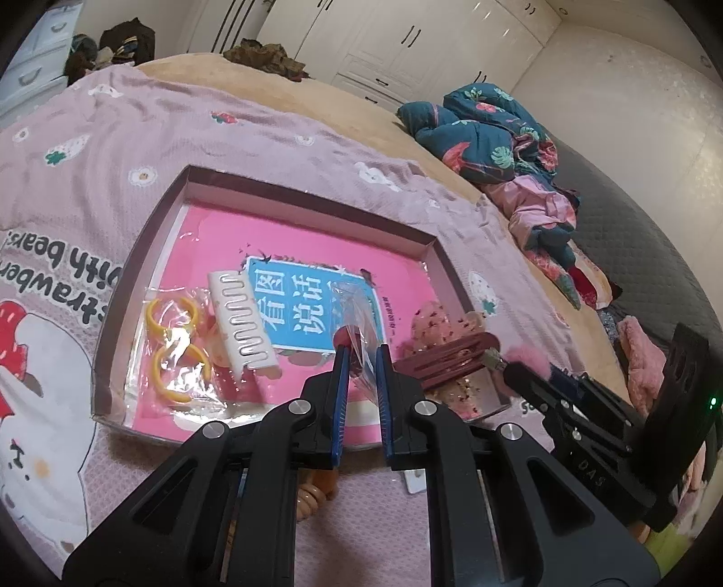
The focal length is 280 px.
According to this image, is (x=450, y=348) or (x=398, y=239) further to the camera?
(x=398, y=239)

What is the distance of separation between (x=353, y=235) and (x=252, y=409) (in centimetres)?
21.8

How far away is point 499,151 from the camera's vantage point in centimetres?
90.3

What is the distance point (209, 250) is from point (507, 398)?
0.294 m

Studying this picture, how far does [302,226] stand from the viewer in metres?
0.288

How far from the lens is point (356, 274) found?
278 mm

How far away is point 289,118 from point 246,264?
0.374 m

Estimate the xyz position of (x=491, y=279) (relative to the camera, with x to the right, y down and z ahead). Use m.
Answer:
(0.208, -0.013, 0.411)

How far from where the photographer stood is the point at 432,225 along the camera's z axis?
0.443 meters

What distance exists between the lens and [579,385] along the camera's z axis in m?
0.148

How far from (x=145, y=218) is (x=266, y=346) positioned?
0.553 ft

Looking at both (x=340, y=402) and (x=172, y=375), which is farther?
(x=172, y=375)

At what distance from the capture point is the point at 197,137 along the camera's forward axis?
0.283 meters

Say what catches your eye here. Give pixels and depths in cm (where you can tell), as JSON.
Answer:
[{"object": "dark red hair clip", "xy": [452, 357], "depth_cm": 21.8}, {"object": "clear plastic bag", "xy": [357, 312]}, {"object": "shallow box", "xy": [135, 267], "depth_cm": 13.6}, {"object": "white comb clip", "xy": [241, 323], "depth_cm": 14.5}]

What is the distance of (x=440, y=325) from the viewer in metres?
0.232

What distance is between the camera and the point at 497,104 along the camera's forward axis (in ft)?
3.299

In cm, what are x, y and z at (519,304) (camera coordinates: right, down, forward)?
(26.6, 2.7, 41.1)

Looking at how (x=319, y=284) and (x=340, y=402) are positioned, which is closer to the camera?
(x=340, y=402)
